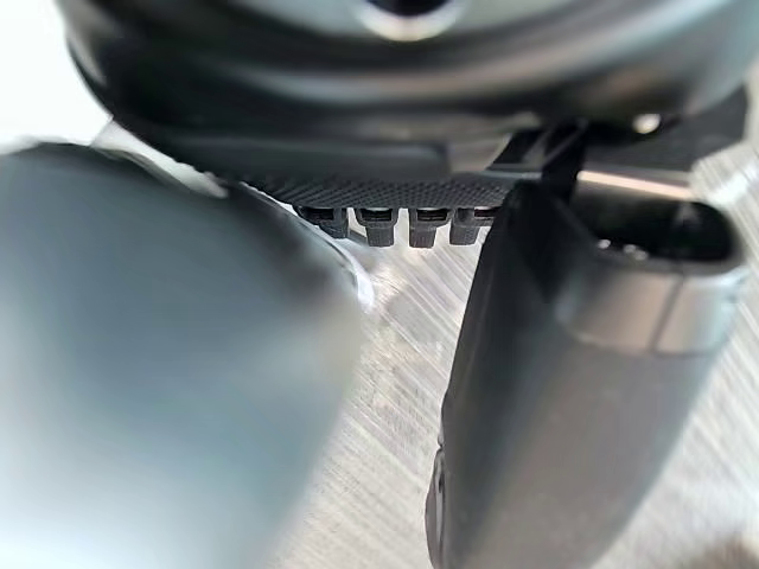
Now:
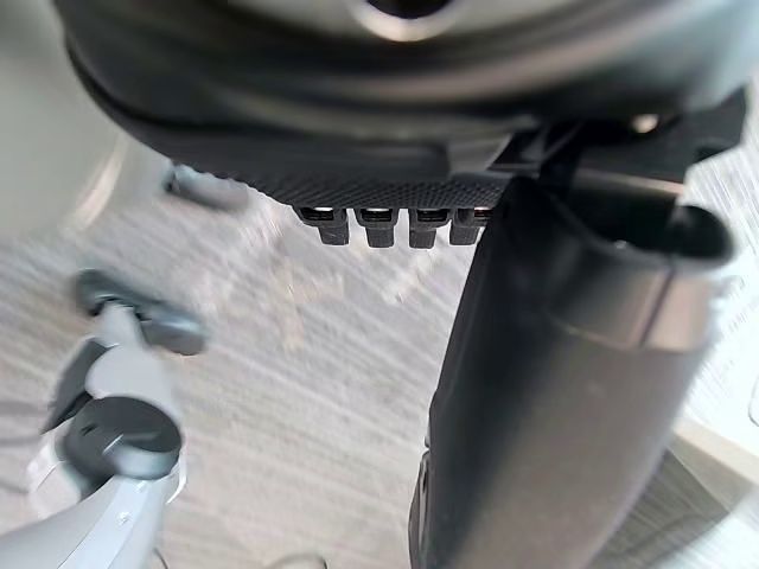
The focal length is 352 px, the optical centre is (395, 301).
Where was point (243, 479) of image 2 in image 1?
[308, 536]
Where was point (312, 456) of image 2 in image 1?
[376, 535]
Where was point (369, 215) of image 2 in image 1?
on the gripper
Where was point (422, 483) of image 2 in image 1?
on the gripper
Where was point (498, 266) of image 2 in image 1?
on the gripper
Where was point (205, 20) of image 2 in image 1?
on the gripper
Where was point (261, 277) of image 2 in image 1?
[376, 350]
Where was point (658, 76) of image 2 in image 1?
on the gripper
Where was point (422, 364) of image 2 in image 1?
hidden
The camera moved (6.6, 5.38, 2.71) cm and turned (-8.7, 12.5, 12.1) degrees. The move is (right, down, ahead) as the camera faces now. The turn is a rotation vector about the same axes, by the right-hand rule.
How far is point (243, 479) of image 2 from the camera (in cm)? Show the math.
Same point in image 1: (308, 536)
Lens distortion: small
Without the rotation = (308, 536) rotated by (8.7, -12.5, -12.1) degrees = (279, 497)
Disparity in x = 279 - 243 = 36 px
Pixels from centre = 279 - 395 = -116 px
Depth = (focal length · move right - pixels from centre · move ahead) / disparity = (352 · 6.6 - (-116) · 2.71) / 36 = (2323.2 - (-314.36)) / 36 = 2637.56 / 36 = 73.3 cm
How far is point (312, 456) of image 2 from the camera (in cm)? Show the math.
Same point in image 1: (376, 535)
Lens distortion: small
Without the rotation = (376, 535) rotated by (8.7, -12.5, -12.1) degrees = (344, 475)
Disparity in x = 344 - 312 = 32 px
Pixels from centre = 344 - 395 = -51 px
Depth = (focal length · move right - pixels from centre · move ahead) / disparity = (352 · 6.6 - (-51) · 2.71) / 32 = (2323.2 - (-138.21)) / 32 = 2461.41 / 32 = 76.9 cm
